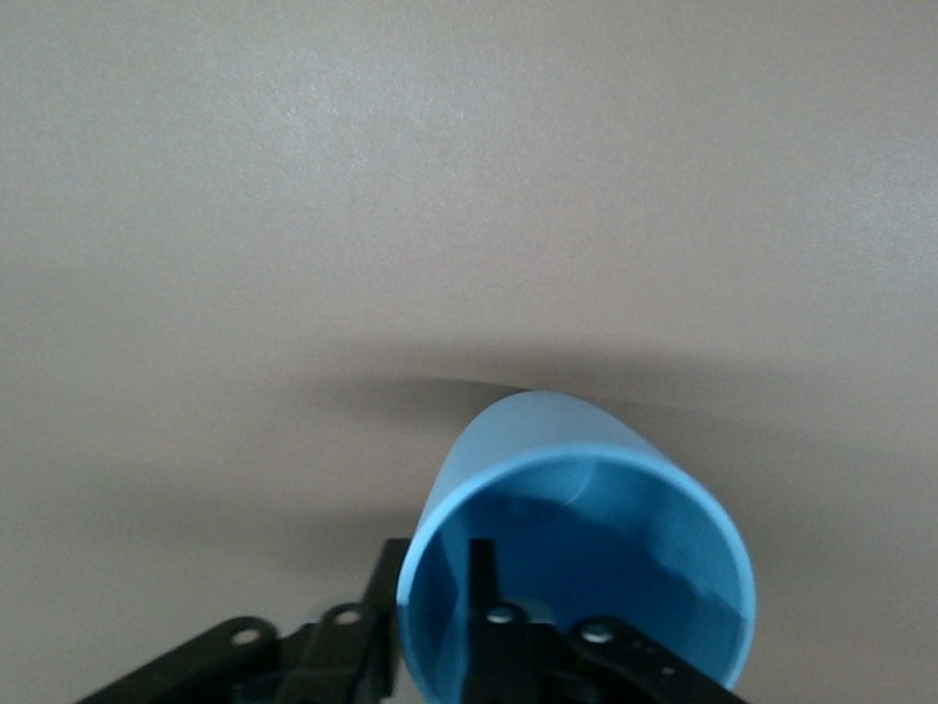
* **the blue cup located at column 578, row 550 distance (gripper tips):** 6 cm
